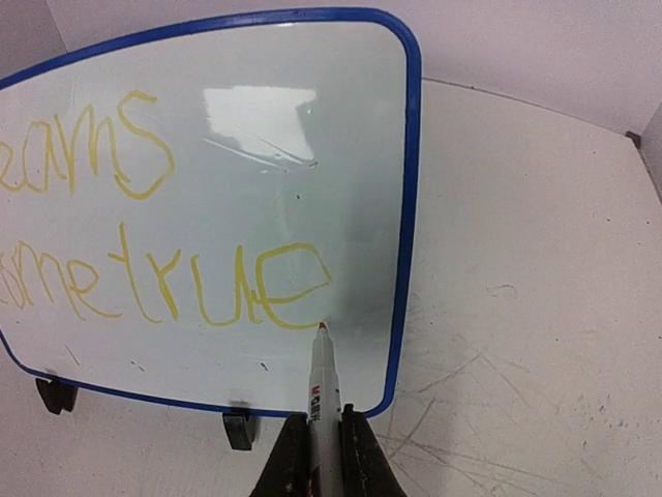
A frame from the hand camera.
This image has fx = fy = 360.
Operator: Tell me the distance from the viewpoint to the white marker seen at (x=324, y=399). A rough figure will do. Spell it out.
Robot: Ten centimetres.
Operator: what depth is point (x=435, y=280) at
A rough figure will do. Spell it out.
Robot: Twenty-seven centimetres.
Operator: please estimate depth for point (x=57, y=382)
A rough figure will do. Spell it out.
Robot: Twenty-one centimetres.
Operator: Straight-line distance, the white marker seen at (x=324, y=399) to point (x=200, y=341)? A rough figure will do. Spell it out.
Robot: Eleven centimetres.
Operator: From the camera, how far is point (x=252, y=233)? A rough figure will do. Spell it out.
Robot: Sixteen centimetres.
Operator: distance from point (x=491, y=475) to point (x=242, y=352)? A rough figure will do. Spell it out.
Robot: Nineteen centimetres.
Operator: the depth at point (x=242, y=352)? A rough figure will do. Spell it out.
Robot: Eighteen centimetres.
